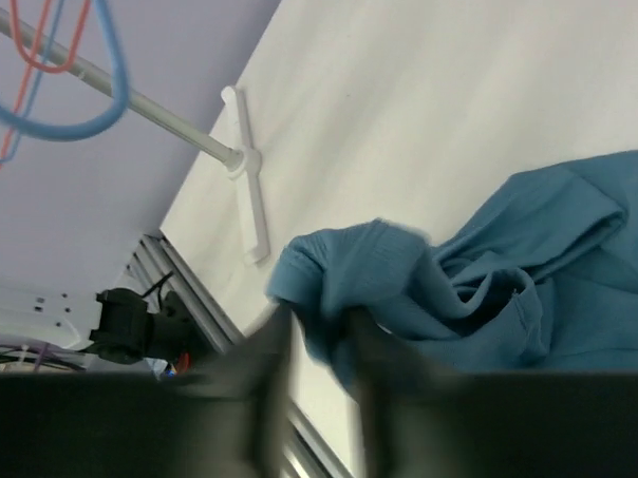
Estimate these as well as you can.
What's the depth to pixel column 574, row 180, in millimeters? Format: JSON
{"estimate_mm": 301}
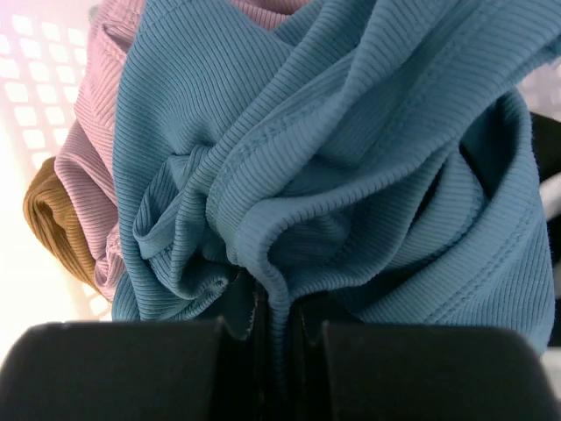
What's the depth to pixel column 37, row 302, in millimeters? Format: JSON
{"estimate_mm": 280}
